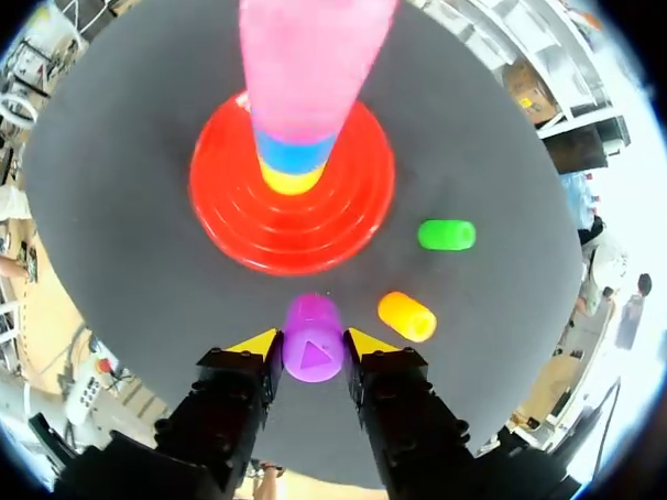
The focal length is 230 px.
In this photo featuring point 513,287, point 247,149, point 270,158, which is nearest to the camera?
point 270,158

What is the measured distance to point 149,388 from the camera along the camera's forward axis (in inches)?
6.87

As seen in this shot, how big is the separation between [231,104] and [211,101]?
0.040m

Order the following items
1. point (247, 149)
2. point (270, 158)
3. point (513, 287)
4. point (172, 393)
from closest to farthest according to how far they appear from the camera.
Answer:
point (270, 158) → point (247, 149) → point (172, 393) → point (513, 287)

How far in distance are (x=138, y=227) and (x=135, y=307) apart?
0.272 feet

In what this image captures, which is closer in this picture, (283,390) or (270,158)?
(270,158)

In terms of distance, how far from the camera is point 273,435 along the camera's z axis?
208mm

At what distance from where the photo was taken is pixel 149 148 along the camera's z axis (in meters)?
0.159

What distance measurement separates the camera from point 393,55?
0.198 m

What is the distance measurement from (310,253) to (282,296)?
0.170 feet

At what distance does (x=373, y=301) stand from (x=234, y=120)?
0.659ft

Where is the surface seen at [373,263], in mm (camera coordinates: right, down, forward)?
(37, 13, 210)

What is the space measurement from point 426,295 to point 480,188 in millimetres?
143

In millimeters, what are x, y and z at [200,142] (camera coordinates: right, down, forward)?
(-107, -88, 153)

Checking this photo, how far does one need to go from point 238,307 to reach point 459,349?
0.853ft

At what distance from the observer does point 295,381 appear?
0.206 meters

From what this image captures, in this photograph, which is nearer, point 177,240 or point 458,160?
point 177,240

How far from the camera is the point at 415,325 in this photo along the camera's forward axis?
0.541 feet

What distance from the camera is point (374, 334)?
8.56 inches

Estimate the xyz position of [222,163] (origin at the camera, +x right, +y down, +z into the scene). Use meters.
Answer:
(-0.085, -0.067, 0.157)

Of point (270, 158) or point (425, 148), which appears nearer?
point (270, 158)

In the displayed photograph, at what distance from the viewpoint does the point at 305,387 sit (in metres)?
0.209

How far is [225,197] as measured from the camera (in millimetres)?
159
